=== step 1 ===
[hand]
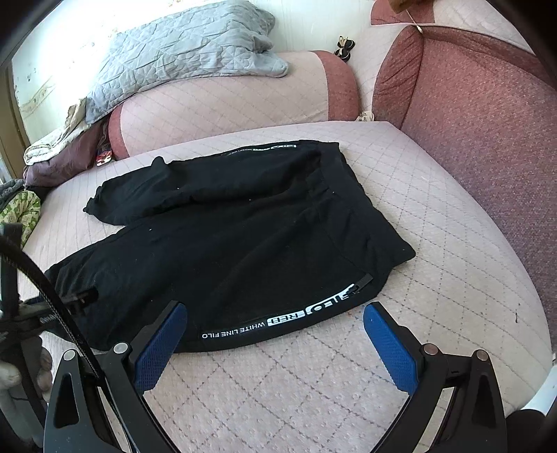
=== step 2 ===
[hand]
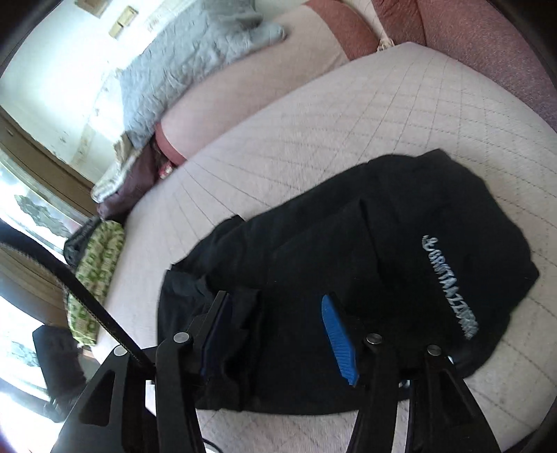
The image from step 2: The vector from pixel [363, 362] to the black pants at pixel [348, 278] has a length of 83 mm.
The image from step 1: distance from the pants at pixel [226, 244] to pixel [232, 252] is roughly 14 mm
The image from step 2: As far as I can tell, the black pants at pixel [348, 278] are 142 mm from the camera.
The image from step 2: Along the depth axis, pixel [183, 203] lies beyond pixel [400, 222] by 325 mm.
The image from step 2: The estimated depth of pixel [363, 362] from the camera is 62 mm.
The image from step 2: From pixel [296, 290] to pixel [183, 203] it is 392 mm.
